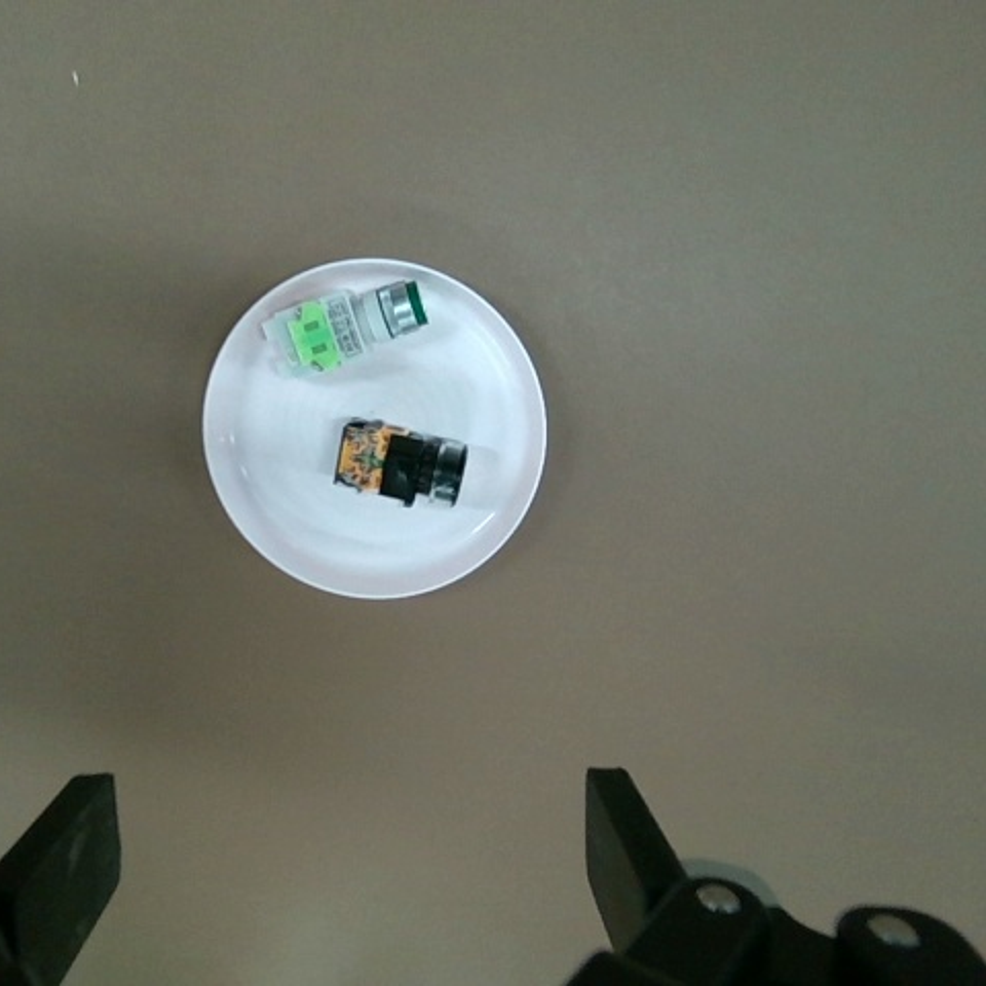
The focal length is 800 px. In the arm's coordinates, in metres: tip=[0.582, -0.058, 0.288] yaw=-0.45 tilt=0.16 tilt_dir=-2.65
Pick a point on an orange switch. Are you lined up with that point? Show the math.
Orange switch: pixel (399, 463)
Going straight down, the gripper lands at: (424, 489)
Error right in the picture ~ -0.013 m
Error up in the picture ~ 0.014 m
Picture right, in the arm's axes = (cos(yaw), sin(yaw)) = (cos(-0.45), sin(-0.45)) = (0.900, -0.435)
Picture up, in the arm's axes = (-sin(yaw), cos(yaw)) = (0.435, 0.900)
Move = error right * picture right + error up * picture up = -0.013 * (0.900, -0.435) + 0.014 * (0.435, 0.900) = (-0.006, 0.018) m
New position = tip + move = (0.582, -0.058) + (-0.006, 0.018) = (0.576, -0.040) m
Distance to move = sqrt((-0.006)**2 + 0.018**2) = 0.019 m
Lined up (within 0.02 m)? 0.019 < 0.02, so yes
